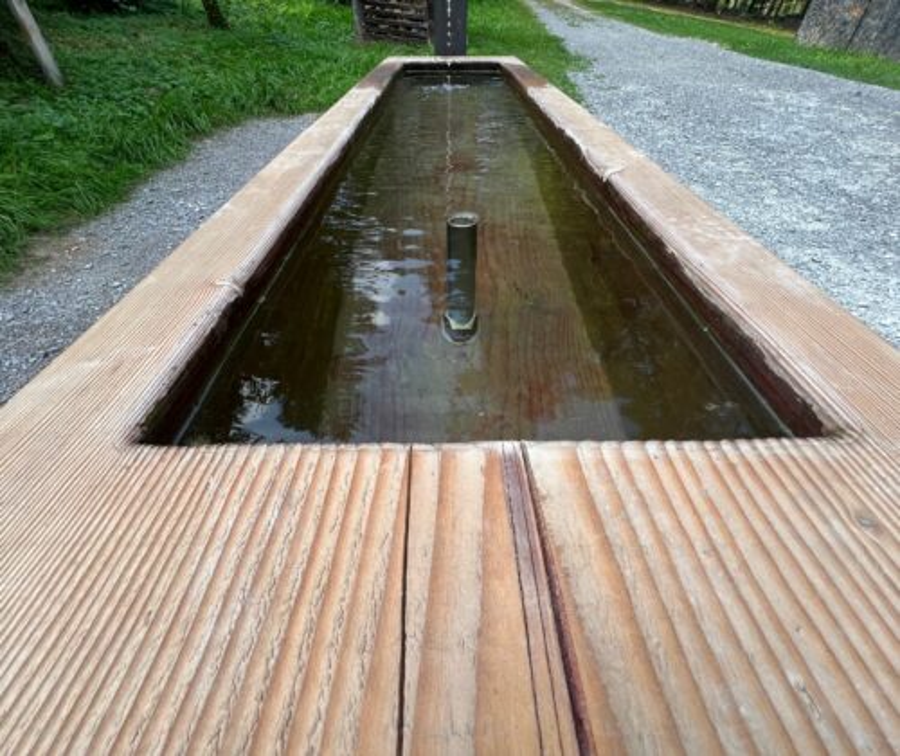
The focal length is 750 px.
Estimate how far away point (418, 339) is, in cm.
109.4
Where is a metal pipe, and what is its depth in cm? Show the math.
Position in the image: (461, 276)
Endpoints: (459, 342), (463, 213)
Apparent size = sqrt((463 - 459)^2 + (342 - 213)^2) = 129 px
Real size ≈ 19.0 cm
Depth = focal length * real size / apparent size = 750 * 19.0 / 129 = 110.5 cm
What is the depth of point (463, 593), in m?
0.554
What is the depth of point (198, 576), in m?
0.562
